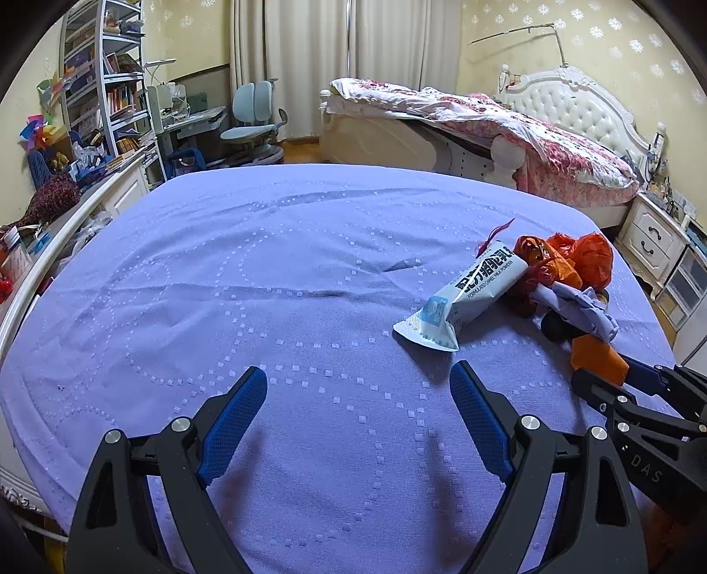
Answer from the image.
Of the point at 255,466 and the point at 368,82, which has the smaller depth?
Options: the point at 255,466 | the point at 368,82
the point at 255,466
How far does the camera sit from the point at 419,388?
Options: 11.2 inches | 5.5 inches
5.5 inches
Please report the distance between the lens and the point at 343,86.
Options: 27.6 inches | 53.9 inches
53.9 inches
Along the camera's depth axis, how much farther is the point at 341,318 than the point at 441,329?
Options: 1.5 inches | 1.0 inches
1.0 inches
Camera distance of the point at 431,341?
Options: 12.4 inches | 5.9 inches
5.9 inches
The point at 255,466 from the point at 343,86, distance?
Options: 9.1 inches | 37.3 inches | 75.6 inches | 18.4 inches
75.6 inches
